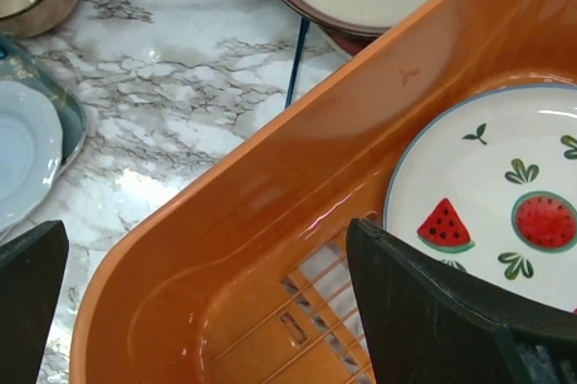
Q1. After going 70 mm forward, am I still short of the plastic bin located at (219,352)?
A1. No

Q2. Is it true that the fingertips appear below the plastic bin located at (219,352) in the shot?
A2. No.

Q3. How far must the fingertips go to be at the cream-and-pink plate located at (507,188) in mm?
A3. The distance from the fingertips to the cream-and-pink plate is 262 mm.

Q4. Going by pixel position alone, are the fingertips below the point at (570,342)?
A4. No.

